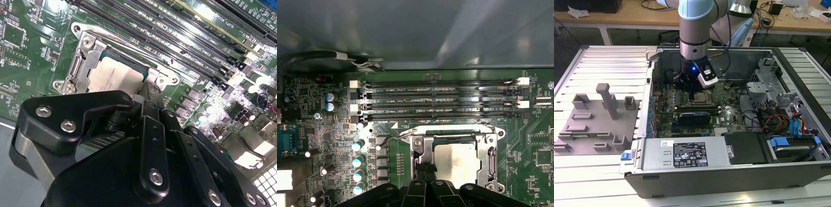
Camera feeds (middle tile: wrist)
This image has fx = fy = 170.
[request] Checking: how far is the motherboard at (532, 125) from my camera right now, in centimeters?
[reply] 17.0 centimeters
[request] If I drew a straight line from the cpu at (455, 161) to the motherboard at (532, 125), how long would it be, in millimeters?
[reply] 87 millimeters
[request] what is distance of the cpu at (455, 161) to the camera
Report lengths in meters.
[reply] 0.162 meters
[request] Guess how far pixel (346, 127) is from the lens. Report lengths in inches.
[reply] 6.5 inches
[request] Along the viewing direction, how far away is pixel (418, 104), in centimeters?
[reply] 16.6 centimeters
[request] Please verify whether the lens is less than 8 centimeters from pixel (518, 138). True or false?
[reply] False
